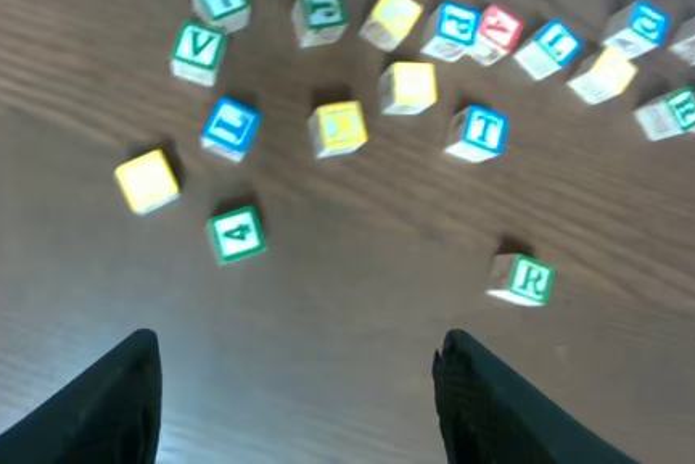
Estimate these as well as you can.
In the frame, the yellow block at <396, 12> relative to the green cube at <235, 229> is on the right.
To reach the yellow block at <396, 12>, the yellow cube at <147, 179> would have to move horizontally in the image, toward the right.
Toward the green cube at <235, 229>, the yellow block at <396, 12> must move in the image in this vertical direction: down.
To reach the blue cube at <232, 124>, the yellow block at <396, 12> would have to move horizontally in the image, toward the left.
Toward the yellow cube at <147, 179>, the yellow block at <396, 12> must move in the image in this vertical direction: down.
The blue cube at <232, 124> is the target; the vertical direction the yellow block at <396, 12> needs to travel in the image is down.
